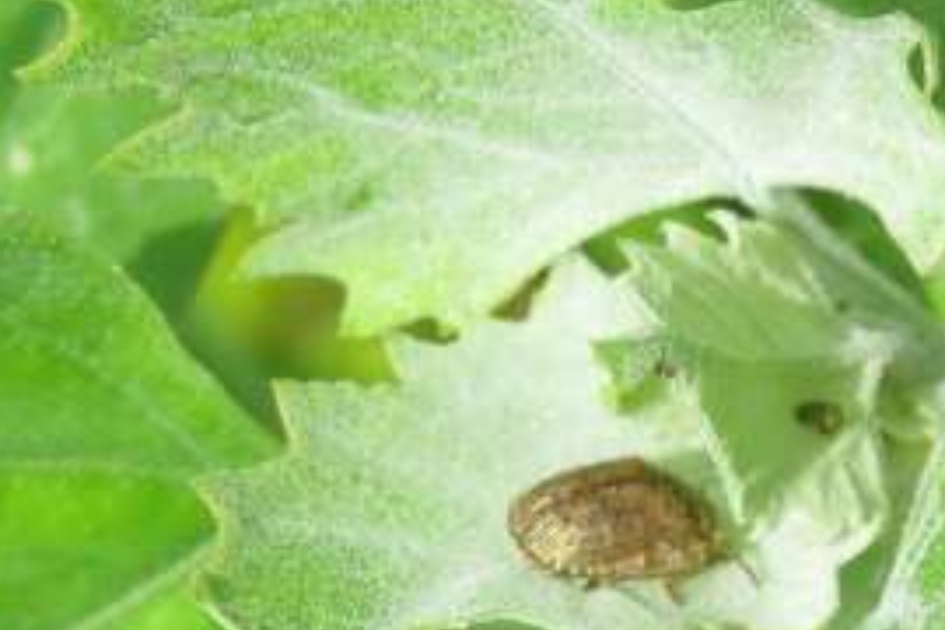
the leaf with holes at column 547, row 414 depth value: 5.3 in.
distance from the point at column 439, row 155 to the leaf with holes at column 547, row 414: 0.3 in.
distance the point at column 540, row 204 to the beetle shell at column 614, row 523: 0.4 in.
